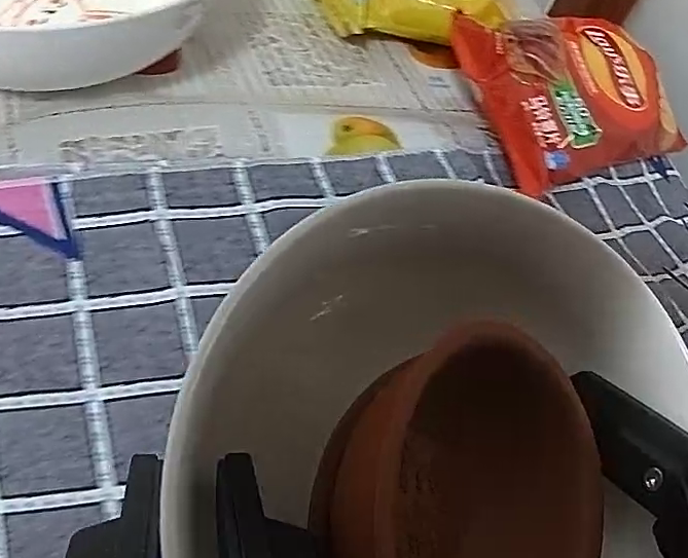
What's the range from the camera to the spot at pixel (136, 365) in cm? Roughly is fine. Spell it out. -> twenty-four centimetres
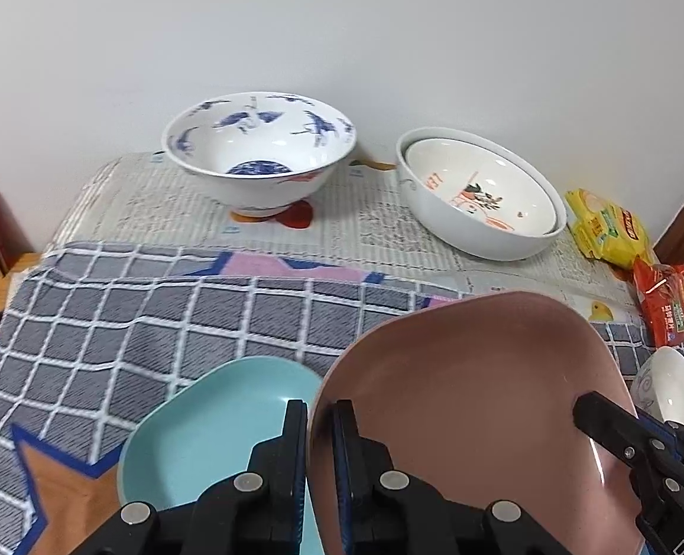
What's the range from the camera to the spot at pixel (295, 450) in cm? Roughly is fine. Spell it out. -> nine centimetres
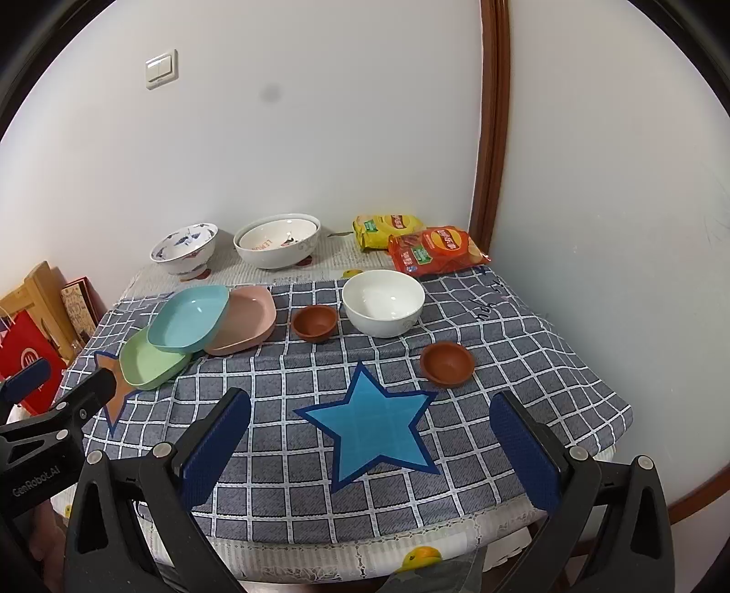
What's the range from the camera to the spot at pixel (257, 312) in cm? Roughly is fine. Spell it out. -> forty-six centimetres
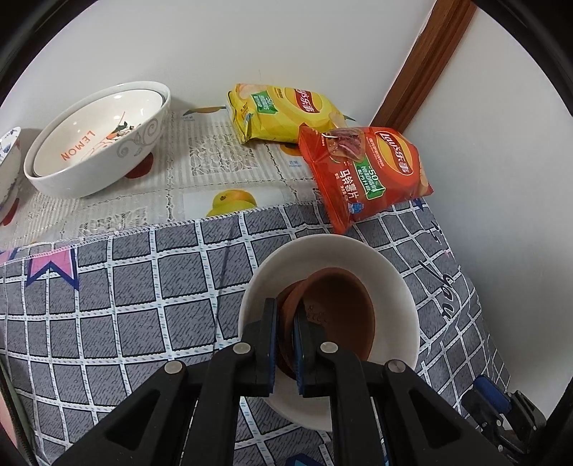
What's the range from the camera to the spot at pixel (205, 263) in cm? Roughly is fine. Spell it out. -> seventeen centimetres
